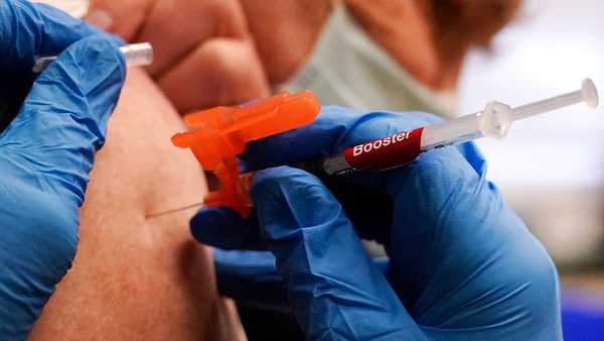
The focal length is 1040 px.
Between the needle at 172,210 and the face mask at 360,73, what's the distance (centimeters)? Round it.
18 centimeters
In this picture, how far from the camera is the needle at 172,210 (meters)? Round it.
0.34 meters
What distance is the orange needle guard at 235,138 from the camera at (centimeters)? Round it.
32 centimeters
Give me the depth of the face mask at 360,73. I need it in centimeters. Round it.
49 centimeters
